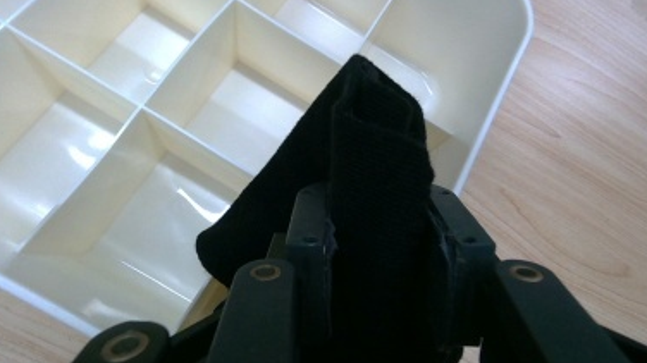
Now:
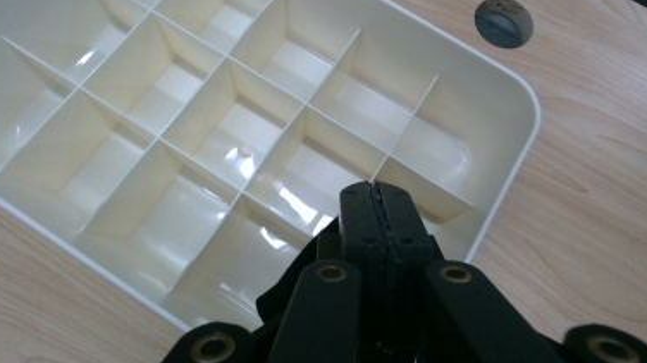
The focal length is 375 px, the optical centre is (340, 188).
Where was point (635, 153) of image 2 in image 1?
[604, 99]
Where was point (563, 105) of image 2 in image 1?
[532, 44]
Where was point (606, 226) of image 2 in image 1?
[580, 174]
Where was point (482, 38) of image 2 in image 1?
out of view
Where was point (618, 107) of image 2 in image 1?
[585, 50]
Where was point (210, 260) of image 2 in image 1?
[99, 213]
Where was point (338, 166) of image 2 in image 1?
[279, 98]
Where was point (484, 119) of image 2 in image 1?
[458, 39]
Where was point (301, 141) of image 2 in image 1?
[232, 67]
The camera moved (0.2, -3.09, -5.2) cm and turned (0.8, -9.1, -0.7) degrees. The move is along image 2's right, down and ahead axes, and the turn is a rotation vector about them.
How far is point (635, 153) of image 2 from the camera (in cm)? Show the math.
Match in image 1: (604, 99)
Lens distortion: small
Without the rotation = (604, 99) rotated by (-0.8, 9.1, 0.7) degrees = (705, 96)
Disparity in x = 705 - 635 = 70 px
Pixels from centre = 705 - 340 = 365 px
Depth = (focal length · move right - pixels from centre · move ahead) / disparity = (375 · 0.2 - 365 · (-5.2)) / 70 = (75 - (-1898)) / 70 = 1973 / 70 = 28.2 cm
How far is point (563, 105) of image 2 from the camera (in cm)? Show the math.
Match in image 1: (532, 44)
Lens distortion: small
Without the rotation = (532, 44) rotated by (-0.8, 9.1, 0.7) degrees = (615, 38)
Disparity in y = 38 - 105 = -67 px
Pixels from centre = 38 - 188 = -150 px
Depth = (focal length · move down - pixels from centre · move ahead) / disparity = (375 · (-3.09) - (-150) · (-5.2)) / (-67) = (-1158.75 - 780) / (-67) = -1938.75 / (-67) = 28.9 cm
